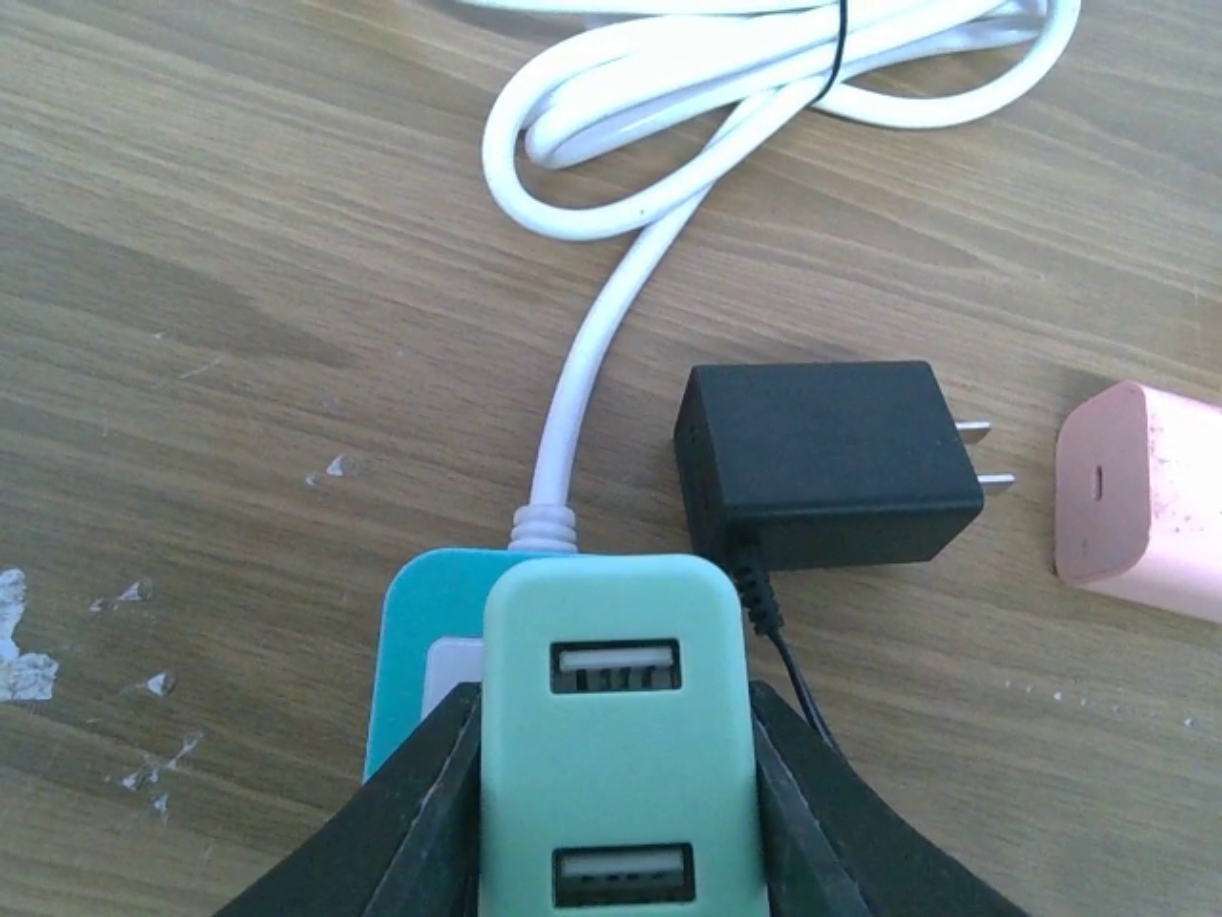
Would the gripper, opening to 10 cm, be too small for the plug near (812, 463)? no
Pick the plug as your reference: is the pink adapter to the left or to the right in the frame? right
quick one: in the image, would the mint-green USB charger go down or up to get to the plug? up
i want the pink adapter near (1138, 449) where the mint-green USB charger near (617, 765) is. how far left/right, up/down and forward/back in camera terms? 10.3 cm to the left / 3.2 cm down / 7.4 cm back
